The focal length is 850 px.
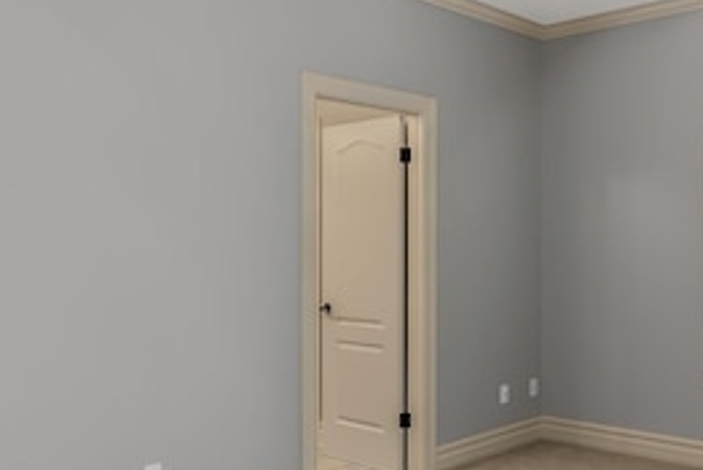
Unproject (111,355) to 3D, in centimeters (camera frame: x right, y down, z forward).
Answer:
(-92, 48, 361)

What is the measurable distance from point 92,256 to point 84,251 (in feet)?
0.13

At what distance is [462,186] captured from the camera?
5077 mm

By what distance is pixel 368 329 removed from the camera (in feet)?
16.8

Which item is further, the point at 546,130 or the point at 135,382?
the point at 546,130

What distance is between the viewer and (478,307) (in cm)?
517

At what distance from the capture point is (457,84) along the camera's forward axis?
5032 millimetres

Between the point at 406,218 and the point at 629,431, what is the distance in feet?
6.29

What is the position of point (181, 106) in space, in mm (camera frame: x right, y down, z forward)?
(-687, -541, 3825)

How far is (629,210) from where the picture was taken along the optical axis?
5.07m

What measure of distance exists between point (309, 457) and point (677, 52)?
310cm

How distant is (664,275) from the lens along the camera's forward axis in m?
4.88

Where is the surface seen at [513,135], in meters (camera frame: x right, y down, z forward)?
(1.05, -0.64, 5.39)

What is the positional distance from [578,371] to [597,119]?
1.63 metres

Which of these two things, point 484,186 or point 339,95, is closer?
point 339,95

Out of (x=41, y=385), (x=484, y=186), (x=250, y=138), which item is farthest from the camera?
(x=484, y=186)

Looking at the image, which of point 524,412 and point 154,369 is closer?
point 154,369

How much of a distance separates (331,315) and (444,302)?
2.62 feet

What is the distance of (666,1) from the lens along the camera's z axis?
4.79m

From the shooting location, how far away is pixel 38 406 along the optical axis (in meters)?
3.42

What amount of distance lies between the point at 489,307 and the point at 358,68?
67.0 inches

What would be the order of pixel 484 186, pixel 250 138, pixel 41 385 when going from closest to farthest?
pixel 41 385 < pixel 250 138 < pixel 484 186

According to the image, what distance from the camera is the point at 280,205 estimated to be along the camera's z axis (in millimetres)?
4154
